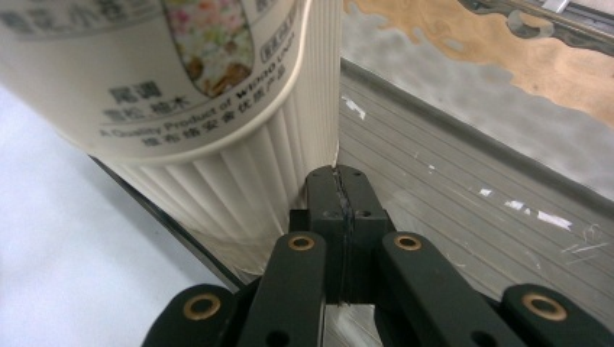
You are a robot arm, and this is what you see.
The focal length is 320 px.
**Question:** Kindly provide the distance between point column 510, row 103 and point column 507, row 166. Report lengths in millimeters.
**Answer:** 36 millimeters

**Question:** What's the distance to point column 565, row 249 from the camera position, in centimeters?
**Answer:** 15.3 centimeters

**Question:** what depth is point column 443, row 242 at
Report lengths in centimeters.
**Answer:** 15.8 centimeters

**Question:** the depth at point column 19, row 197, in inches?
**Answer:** 7.2 inches

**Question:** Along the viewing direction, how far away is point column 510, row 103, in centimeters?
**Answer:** 16.1 centimeters

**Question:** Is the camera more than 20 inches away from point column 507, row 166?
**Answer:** nope

